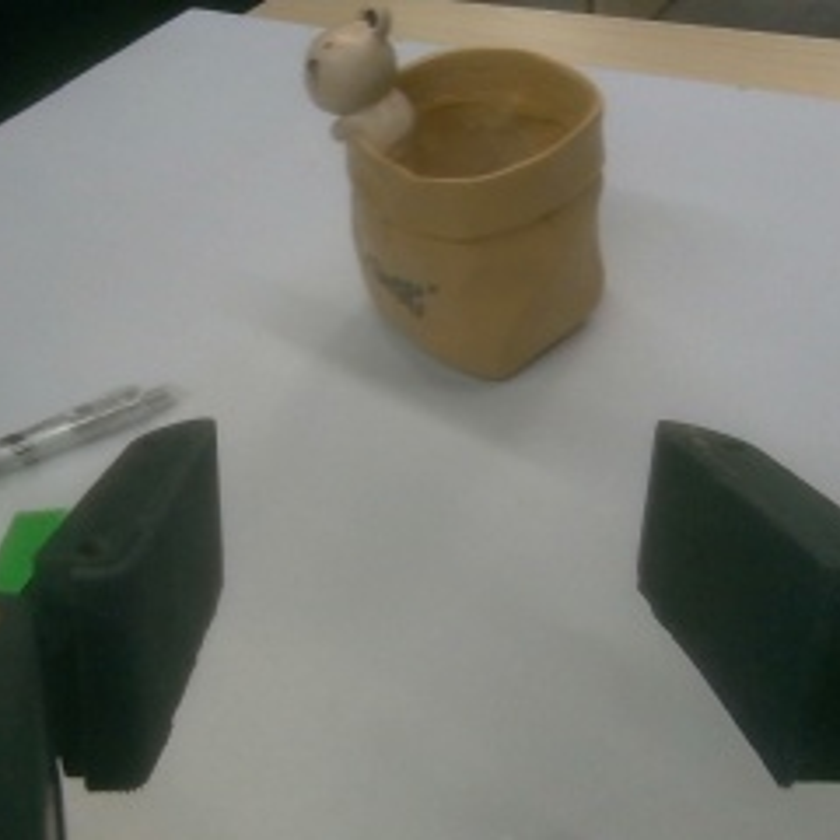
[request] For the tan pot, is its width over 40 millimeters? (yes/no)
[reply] Yes.
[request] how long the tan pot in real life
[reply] Approx. 104 millimeters.
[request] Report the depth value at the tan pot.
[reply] Approx. 200 millimeters.
